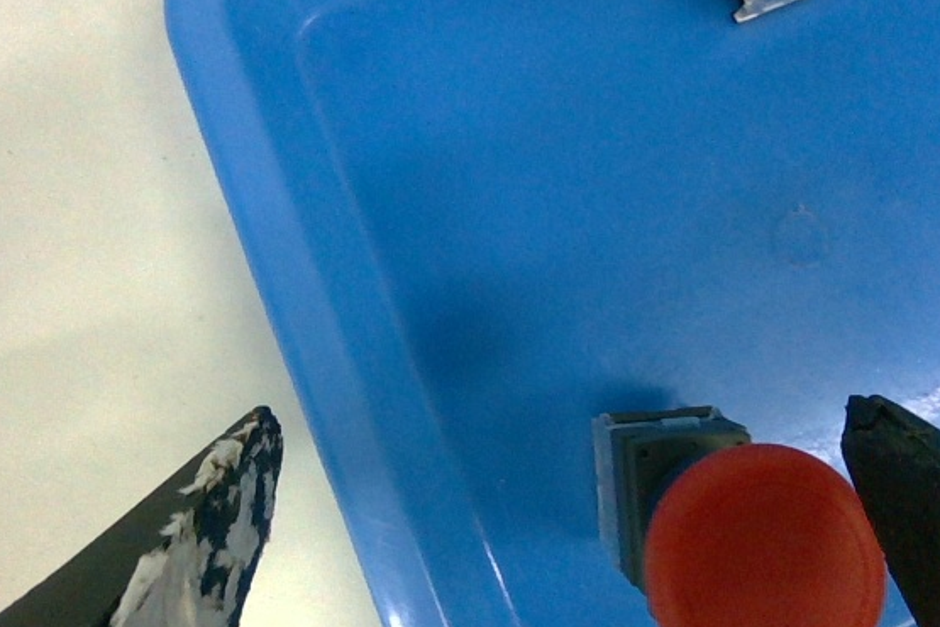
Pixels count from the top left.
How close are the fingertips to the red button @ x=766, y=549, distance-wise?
3.3 cm
